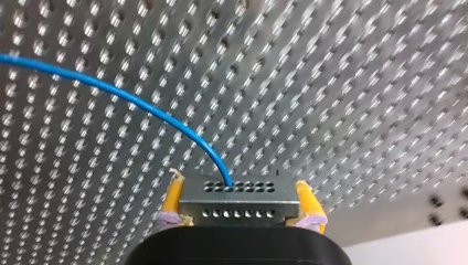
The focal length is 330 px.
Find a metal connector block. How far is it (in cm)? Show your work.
Location: (257, 202)
Opposite edges: (180, 199), (298, 201)
Size in the image = √((298 − 180)² + (201 − 199)²) = 118 px
True size ≈ 4.0 cm
Depth = focal length × true size ÷ size in the image = 330 × 4.0 ÷ 118 = 11.2 cm
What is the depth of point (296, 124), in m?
0.274
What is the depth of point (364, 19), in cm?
22.6
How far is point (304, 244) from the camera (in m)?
0.081
